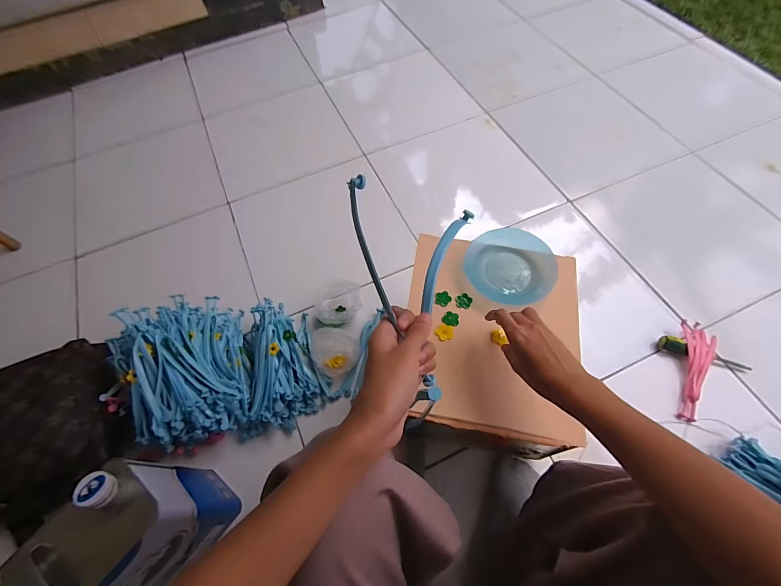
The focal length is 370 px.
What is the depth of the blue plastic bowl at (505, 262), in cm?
55.2
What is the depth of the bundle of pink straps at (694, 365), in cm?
70.7
